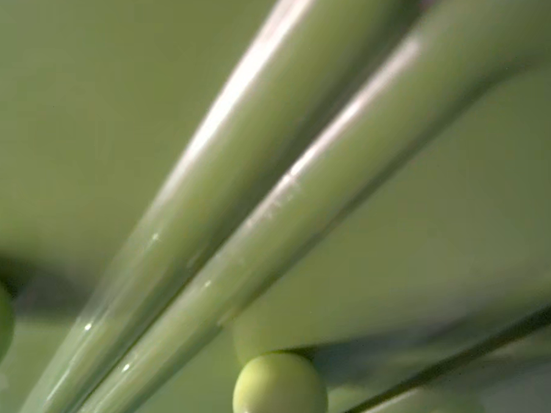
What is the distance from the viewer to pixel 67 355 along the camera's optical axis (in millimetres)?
97

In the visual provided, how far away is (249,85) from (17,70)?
1.12 inches

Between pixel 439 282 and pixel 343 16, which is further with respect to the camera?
pixel 439 282

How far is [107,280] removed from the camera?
7.7 cm

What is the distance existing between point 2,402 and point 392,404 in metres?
0.11

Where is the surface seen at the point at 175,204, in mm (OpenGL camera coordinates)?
(-16, 0, -62)

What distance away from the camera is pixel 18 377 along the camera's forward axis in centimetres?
10.4

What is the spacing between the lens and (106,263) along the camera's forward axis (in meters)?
0.07

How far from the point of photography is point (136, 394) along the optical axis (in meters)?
0.11

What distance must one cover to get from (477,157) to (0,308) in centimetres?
7.9

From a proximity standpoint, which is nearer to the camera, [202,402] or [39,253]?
[39,253]

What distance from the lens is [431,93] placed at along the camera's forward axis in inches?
2.01

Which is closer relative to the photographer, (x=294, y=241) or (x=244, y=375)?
(x=294, y=241)

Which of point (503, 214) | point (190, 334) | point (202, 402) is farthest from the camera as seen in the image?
point (202, 402)

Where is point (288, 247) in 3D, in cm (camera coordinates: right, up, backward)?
(0.2, -0.7, -6.8)

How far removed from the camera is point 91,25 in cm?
4.7

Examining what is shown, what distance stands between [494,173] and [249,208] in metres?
0.04

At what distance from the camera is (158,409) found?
11.8 cm

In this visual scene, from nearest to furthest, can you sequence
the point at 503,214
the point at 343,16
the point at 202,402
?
the point at 343,16
the point at 503,214
the point at 202,402

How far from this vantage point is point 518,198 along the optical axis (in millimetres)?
63

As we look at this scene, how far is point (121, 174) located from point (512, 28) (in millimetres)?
51

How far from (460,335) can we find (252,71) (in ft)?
0.25

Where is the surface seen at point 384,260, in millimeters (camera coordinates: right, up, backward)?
(19, -9, -75)
